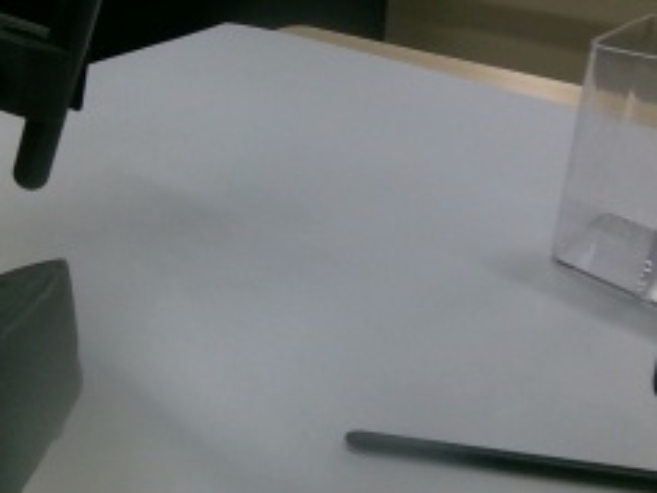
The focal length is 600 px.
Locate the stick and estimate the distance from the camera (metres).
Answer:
(541,461), 0.190 metres

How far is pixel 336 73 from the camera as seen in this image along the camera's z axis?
1.650 feet

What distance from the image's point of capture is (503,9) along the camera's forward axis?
152.6 cm

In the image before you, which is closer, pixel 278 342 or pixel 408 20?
pixel 278 342

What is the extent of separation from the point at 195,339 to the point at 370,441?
0.09 metres

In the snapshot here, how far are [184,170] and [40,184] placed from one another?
0.576 ft

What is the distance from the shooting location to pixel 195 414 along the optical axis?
8.43 inches

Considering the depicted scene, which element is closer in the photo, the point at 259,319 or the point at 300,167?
the point at 259,319

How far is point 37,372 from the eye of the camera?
0.248 ft

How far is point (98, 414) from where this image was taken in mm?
214

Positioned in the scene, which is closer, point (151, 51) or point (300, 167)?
point (300, 167)

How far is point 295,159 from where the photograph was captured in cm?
37.6

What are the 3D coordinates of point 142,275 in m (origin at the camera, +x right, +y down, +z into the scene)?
(-0.088, 0.014, 0.282)

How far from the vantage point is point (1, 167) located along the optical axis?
0.38 m

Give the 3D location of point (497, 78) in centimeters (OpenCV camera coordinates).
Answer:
(15.1, -15.0, 54.1)

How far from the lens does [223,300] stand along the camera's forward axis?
266 mm

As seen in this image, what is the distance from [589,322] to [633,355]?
2.2 cm

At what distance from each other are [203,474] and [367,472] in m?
0.05
